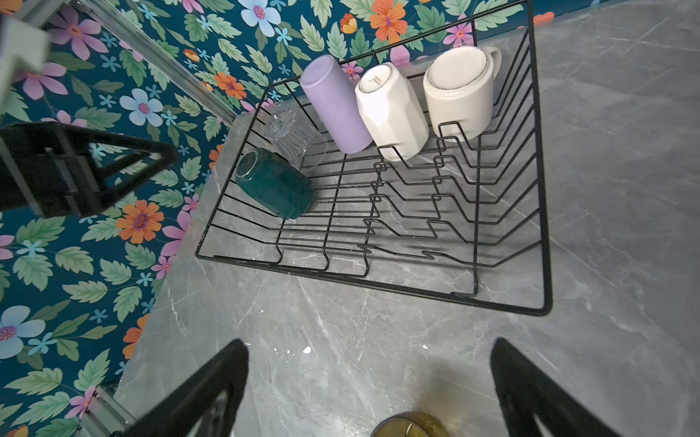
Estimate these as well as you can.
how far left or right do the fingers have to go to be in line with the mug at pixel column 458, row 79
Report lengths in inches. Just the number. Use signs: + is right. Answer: 4.4
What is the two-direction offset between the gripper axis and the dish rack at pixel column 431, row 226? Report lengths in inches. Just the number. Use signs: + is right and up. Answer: [3.8, -3.3]
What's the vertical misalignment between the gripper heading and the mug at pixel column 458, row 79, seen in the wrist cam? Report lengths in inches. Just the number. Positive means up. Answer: 3.5
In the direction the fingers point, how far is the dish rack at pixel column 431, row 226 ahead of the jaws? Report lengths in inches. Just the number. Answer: 9.5
